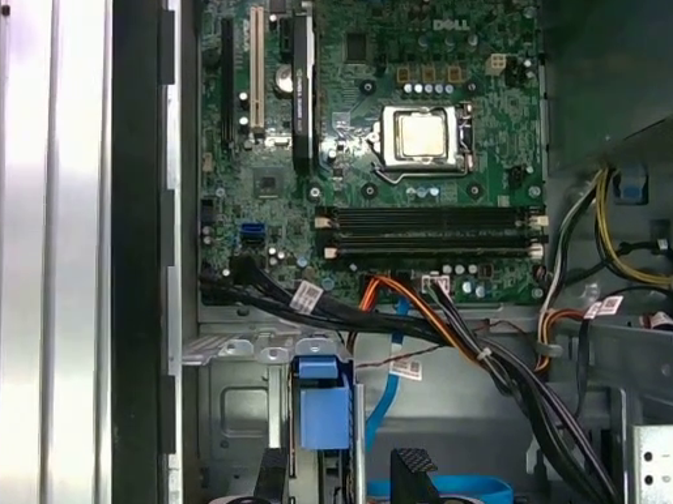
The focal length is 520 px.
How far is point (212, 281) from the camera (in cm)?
34.4
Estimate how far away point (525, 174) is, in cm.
37.0
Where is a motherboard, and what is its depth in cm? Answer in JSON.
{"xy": [369, 112], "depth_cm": 37.4}
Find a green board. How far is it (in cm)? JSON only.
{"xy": [433, 34], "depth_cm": 37.7}
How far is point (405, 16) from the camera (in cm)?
37.7
